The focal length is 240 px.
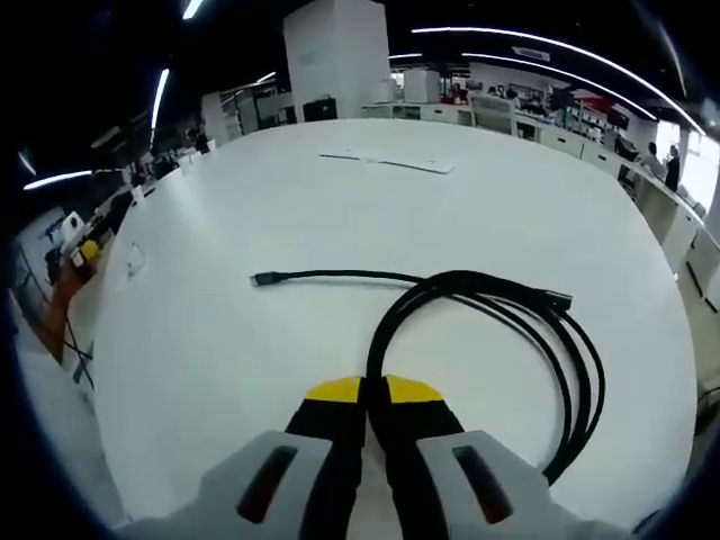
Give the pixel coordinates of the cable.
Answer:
(494,286)

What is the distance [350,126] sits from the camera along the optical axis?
2.800 feet

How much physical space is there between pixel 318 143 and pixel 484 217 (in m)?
0.585

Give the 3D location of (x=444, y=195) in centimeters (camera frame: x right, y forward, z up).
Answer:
(9.4, 28.7, 10.5)

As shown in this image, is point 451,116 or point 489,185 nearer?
point 489,185

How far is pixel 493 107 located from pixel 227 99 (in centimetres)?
738.6

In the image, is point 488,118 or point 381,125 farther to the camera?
point 488,118

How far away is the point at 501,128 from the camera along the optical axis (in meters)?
1.385

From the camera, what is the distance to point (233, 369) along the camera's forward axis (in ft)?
0.442

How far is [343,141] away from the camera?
595 mm

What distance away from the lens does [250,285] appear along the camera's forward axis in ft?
0.639

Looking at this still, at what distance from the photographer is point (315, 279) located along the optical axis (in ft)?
0.634

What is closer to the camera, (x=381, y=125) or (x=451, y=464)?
(x=451, y=464)

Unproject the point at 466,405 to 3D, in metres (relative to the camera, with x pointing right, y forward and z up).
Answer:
(0.052, 0.110, -0.072)

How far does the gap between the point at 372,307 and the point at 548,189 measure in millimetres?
377

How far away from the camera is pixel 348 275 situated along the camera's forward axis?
0.186 m

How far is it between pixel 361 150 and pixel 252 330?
46.9cm

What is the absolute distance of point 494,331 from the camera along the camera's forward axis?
0.142 m
